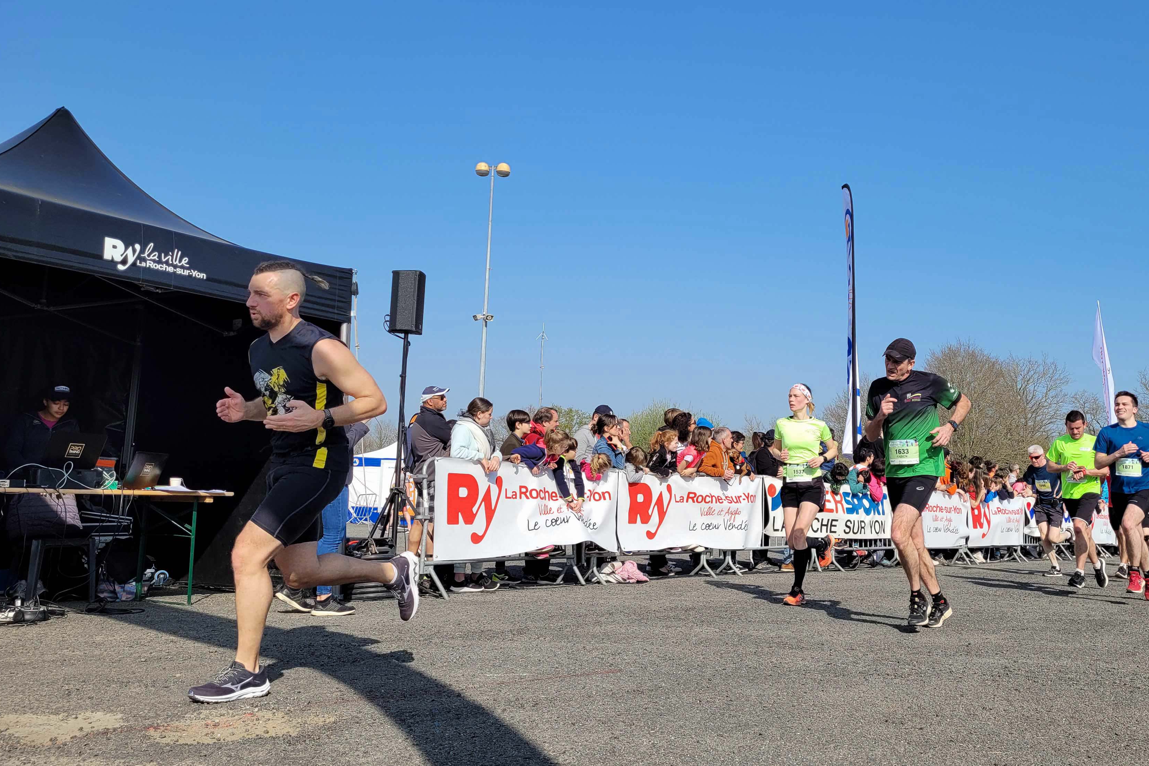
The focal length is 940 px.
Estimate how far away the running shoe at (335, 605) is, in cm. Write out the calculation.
Edge pixels: (312, 609), (355, 609)
Physical span across the view ≈ 37.3 cm
Span in the image = 355 − 312 = 43 px
Distance = focal length × physical span ÷ span in the image = 940 × 37.3 ÷ 43 = 815.4 cm
